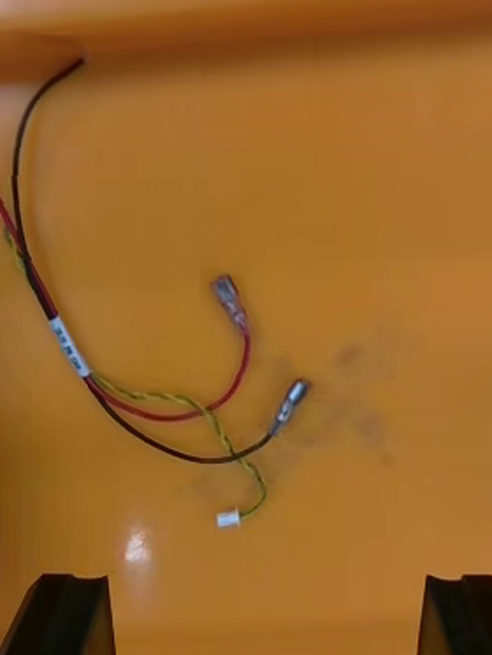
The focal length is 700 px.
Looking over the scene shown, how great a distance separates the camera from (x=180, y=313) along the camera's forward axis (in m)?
0.243

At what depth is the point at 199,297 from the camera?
0.240 m

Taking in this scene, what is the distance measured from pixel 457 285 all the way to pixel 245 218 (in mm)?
75

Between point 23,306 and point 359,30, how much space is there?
147 millimetres

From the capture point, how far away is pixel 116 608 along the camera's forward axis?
29.2 cm

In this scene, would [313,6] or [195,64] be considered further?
[195,64]

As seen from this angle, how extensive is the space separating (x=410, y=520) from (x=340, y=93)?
159 millimetres

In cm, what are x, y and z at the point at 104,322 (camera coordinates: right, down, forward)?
(-5.0, -0.2, 24.7)

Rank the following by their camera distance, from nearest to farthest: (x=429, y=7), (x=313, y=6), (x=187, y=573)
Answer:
(x=313, y=6)
(x=429, y=7)
(x=187, y=573)

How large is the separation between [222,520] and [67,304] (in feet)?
0.325

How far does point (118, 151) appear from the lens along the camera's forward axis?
225mm

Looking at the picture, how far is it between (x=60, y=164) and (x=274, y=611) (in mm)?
191

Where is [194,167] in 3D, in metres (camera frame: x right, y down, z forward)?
(-0.017, -0.053, 0.225)

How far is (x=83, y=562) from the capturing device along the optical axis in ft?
0.936

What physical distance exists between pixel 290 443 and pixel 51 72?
15.2 cm

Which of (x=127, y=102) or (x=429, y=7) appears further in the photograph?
(x=127, y=102)

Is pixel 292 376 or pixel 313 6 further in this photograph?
pixel 292 376

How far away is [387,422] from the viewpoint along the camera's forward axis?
252 millimetres

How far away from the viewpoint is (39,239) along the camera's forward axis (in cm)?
23.8

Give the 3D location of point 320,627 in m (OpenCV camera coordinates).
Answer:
(0.030, 0.119, 0.288)

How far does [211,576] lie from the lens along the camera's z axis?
0.283 m

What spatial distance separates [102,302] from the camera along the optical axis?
0.801ft

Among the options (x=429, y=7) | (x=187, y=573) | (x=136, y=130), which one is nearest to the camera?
(x=429, y=7)
